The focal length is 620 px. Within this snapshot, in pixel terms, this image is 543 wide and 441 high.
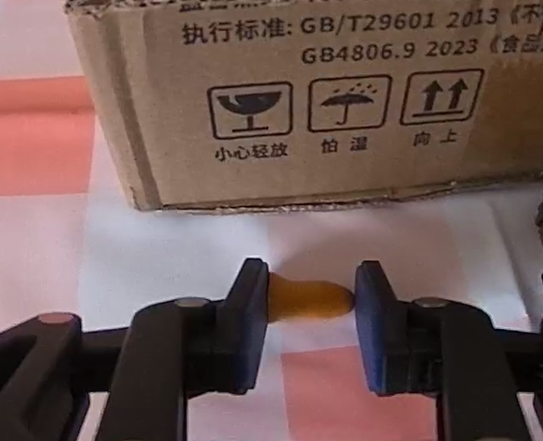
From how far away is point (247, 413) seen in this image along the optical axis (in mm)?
155

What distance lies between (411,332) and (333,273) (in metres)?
0.070

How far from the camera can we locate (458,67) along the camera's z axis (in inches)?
5.62

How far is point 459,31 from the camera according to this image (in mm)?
133

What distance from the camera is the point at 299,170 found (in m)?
0.172

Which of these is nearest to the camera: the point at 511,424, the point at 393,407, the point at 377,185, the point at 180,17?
the point at 511,424

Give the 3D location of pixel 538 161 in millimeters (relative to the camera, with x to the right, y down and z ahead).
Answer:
(82, -17, 179)

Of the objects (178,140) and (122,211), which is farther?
(122,211)

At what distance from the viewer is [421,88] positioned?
14.8 cm

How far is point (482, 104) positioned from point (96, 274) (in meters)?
0.118

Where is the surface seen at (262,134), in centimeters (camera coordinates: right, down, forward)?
(-0.2, -2.2, 15.8)

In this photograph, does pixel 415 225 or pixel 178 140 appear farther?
pixel 415 225

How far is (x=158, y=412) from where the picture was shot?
75 millimetres

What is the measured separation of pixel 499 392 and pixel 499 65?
95 mm

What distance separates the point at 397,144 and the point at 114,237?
87 millimetres

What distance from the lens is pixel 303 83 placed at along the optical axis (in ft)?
0.472

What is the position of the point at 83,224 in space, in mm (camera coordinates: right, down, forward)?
(-58, 2, 186)

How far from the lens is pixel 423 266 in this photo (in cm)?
17.7

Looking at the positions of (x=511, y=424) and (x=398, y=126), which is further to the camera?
(x=398, y=126)

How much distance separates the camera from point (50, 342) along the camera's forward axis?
9.0 centimetres

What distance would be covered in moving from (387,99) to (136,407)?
10.3 centimetres

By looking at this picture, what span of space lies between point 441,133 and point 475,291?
4.7 cm

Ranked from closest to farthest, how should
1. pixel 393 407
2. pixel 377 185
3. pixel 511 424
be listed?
pixel 511 424
pixel 393 407
pixel 377 185
